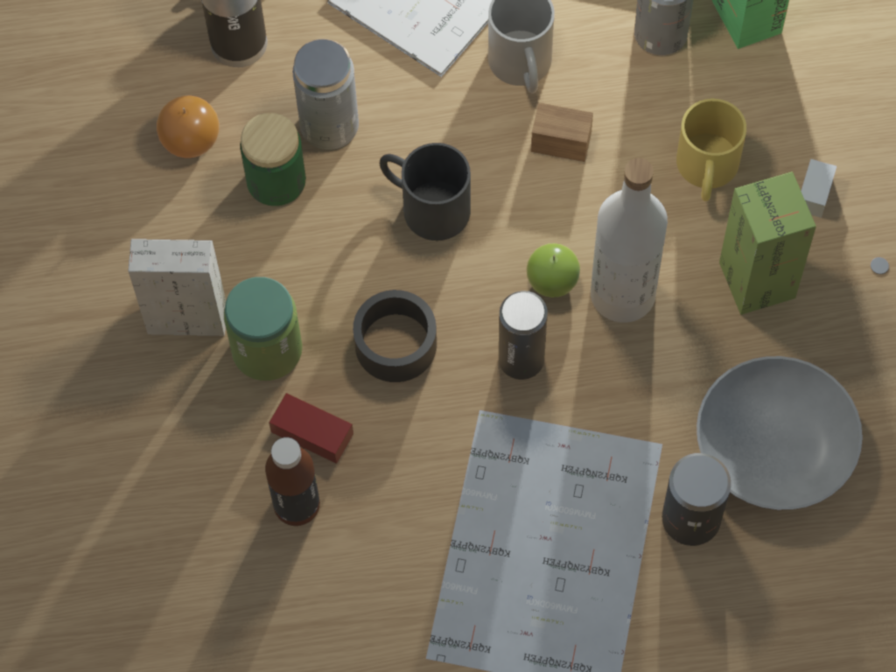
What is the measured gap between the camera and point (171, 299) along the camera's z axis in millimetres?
2649

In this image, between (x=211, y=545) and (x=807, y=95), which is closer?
(x=211, y=545)

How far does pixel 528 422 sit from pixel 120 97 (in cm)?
64.6

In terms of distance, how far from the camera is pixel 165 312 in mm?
2682

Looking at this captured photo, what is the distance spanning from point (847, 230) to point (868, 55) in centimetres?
24.0

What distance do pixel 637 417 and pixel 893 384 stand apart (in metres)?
0.296

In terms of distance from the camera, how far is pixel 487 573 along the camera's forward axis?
261.7 cm

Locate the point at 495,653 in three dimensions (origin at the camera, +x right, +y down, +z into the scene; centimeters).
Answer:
(5.2, 34.5, 258.0)

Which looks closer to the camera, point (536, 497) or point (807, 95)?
point (536, 497)

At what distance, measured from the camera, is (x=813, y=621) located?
2.590 m

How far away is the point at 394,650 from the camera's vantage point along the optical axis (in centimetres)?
258.3

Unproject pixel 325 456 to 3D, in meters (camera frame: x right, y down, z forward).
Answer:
(-0.138, 0.135, 2.668)

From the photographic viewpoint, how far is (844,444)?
265.2 cm

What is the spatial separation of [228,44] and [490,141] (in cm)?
33.3

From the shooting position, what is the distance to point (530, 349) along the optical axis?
2631mm

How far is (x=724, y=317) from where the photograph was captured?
274.0 cm
